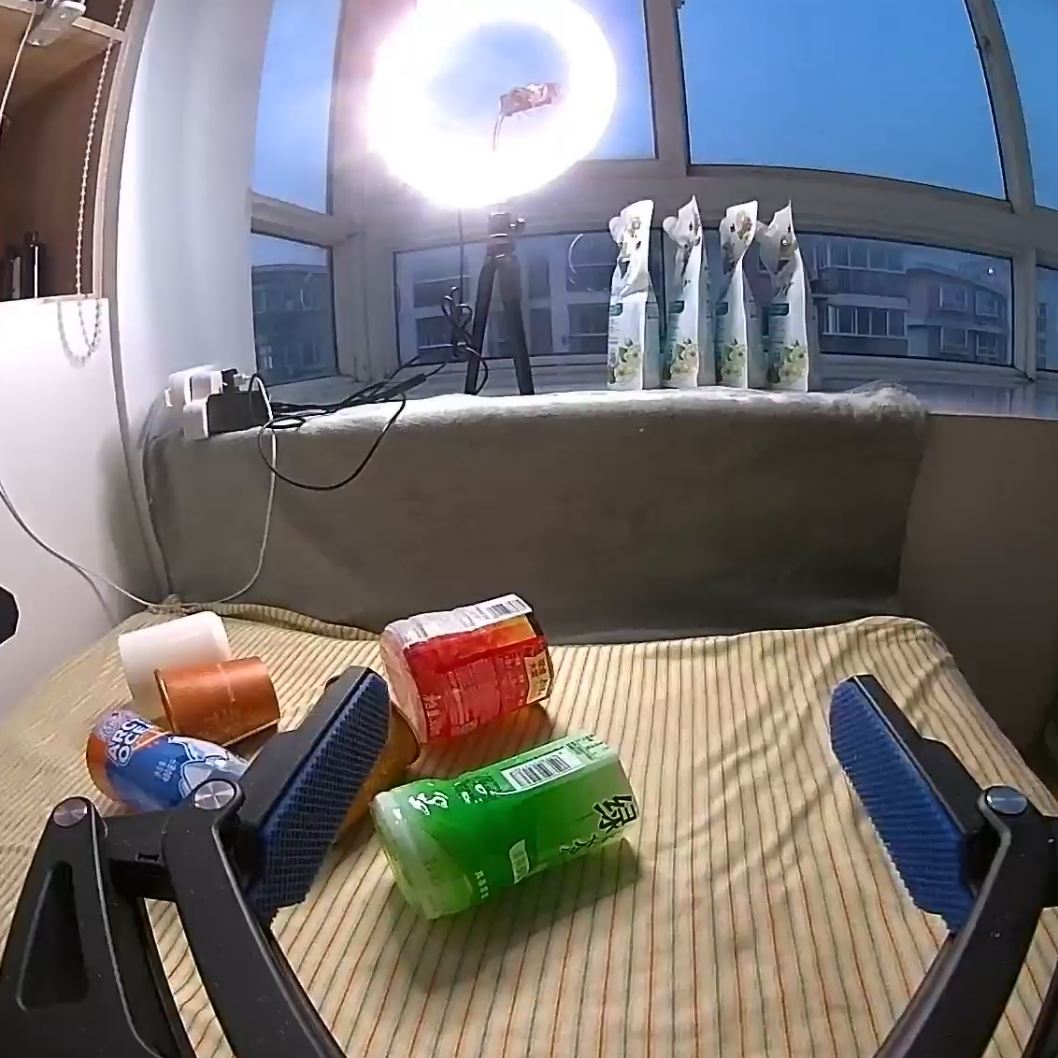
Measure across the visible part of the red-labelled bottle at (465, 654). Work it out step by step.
Actual size ~ 7.6 cm
Opposite edges: (453, 611), (486, 726)
Size in the image = sqrt((486 - 453)**2 + (726 - 611)**2) = 120 px
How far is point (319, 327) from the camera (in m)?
1.130
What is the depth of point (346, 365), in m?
1.186
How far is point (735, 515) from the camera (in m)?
0.495
